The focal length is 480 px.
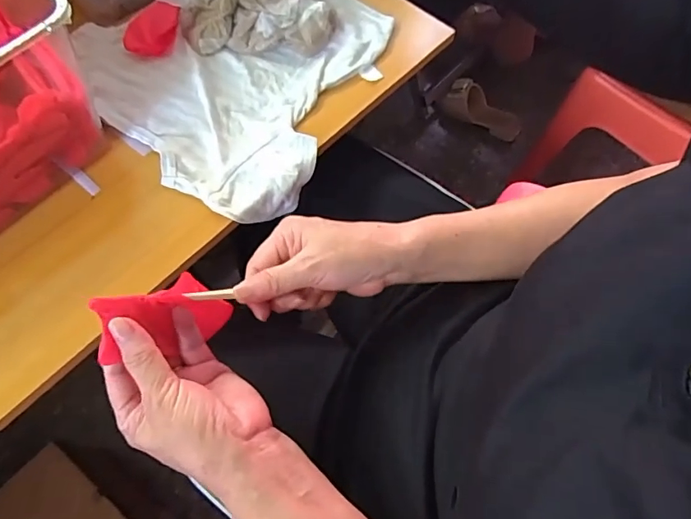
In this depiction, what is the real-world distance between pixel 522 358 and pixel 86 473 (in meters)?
0.639

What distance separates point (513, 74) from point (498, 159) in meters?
0.231

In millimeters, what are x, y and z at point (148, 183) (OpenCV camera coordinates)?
(-187, -72, 454)

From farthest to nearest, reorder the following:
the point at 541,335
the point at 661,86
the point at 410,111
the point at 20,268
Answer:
the point at 410,111 → the point at 661,86 → the point at 20,268 → the point at 541,335

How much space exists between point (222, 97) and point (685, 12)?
62.6 cm

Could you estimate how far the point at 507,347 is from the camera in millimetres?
257

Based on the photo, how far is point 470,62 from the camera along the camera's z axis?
3.714ft

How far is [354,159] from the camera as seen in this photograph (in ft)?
1.781

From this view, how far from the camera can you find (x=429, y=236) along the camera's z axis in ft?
1.179

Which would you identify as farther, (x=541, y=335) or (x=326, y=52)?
(x=326, y=52)

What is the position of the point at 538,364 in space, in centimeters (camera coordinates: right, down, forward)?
(9.2, 5.0, 22.9)

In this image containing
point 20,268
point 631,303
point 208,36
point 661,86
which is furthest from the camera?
point 661,86

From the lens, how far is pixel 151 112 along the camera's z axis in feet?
1.595

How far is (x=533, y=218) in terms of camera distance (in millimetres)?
368

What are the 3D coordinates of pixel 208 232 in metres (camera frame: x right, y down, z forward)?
(-0.125, -0.024, 0.435)

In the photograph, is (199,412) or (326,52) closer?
(199,412)

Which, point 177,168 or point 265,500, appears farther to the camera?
point 177,168

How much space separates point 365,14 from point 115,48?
28.0 centimetres

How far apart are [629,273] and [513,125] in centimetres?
99.6

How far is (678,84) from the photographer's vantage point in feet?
2.416

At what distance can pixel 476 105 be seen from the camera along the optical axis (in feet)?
3.716

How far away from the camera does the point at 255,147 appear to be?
477 mm

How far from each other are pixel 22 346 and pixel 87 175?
0.166 m
